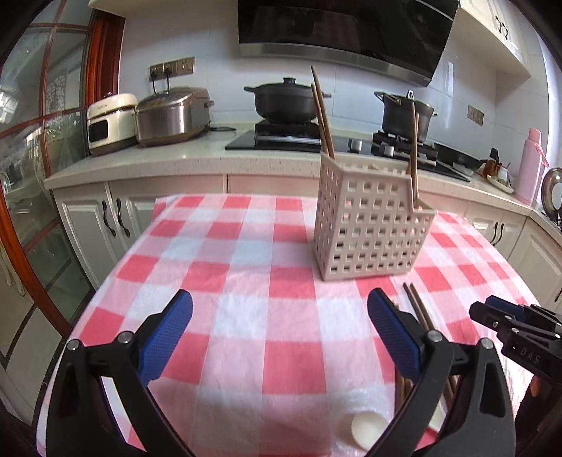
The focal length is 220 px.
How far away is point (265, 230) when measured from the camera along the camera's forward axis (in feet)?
1.233

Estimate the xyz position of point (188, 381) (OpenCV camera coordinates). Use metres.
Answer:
(-0.083, 0.136, 0.149)

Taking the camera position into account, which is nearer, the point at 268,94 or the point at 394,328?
the point at 394,328

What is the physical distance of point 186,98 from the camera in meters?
0.576

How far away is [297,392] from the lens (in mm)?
151

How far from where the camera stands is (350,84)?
0.825 m

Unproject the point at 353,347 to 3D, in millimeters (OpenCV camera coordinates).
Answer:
(75, 118, 190)

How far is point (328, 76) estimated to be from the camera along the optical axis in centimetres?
81.1

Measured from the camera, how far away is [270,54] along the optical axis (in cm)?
70.1

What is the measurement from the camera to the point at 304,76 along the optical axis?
81.5cm

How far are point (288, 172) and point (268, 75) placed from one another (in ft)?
2.283

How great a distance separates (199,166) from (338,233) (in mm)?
360

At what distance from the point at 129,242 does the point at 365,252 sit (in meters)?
0.690

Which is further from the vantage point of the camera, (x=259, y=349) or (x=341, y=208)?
(x=341, y=208)

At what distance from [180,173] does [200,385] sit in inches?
17.41

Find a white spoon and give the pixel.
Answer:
[365, 427]

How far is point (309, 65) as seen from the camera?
30.85 inches

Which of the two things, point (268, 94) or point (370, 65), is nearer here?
point (268, 94)
